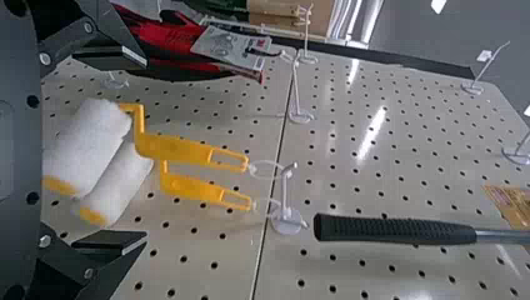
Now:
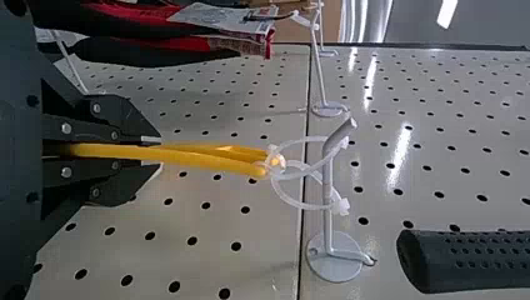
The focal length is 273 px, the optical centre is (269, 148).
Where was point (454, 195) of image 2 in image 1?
[365, 191]
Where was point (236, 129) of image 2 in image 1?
[232, 127]
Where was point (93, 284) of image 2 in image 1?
[146, 226]
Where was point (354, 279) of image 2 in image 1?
[295, 234]
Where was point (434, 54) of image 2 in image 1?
[393, 71]
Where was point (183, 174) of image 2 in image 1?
hidden
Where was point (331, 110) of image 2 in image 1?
[302, 118]
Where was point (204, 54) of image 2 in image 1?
[214, 73]
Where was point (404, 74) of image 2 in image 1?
[363, 89]
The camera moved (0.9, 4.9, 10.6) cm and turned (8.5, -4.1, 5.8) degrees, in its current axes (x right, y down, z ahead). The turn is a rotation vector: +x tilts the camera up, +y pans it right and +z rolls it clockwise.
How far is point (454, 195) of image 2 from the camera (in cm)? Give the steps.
Match in image 1: (365, 191)
Lens distortion: small
Without the rotation = (365, 191) rotated by (-8.5, 4.1, -5.8) degrees = (397, 224)
Parallax in x = 397 - 454 = -57 px
Pixels from centre = 397 - 269 = 128 px
Depth = (focal length * move right - pixels from centre * move ahead) / parallax = (273 * 0.9 - 128 * 10.6) / (-57) = (245.7 - 1356.8) / (-57) = -1111.1 / (-57) = 19.5 cm
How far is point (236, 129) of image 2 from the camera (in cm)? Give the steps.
Match in image 1: (232, 127)
Lens distortion: small
Without the rotation = (232, 127) rotated by (-8.5, 4.1, -5.8) degrees = (252, 170)
Parallax in y = 170 - 129 = 41 px
Pixels from centre = 170 - 148 = 22 px
Depth = (focal length * move down - pixels from centre * move ahead) / parallax = (273 * 4.9 - 22 * 10.6) / 41 = (1337.7 - 233.2) / 41 = 1104.5 / 41 = 26.9 cm
